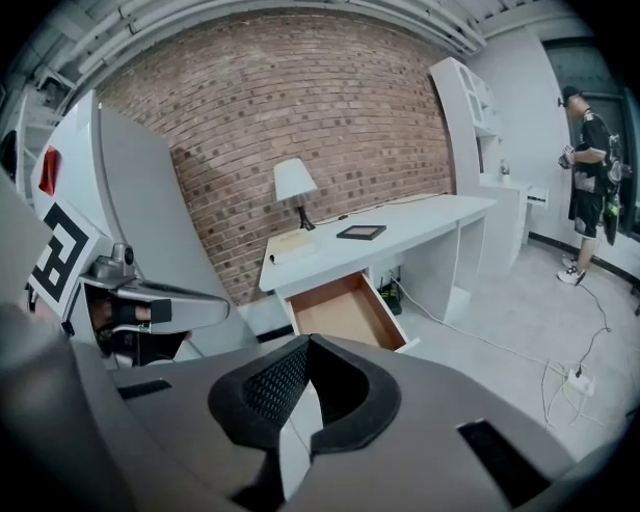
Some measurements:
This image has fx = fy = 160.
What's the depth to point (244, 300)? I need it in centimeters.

Approx. 101.7 centimeters.

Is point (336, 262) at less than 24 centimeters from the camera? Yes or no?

No.

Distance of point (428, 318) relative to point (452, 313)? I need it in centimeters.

Approx. 17.4 centimeters.

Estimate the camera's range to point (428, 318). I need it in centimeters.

Approx. 92.7 centimeters.

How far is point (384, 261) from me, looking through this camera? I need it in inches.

Approx. 43.4 inches.

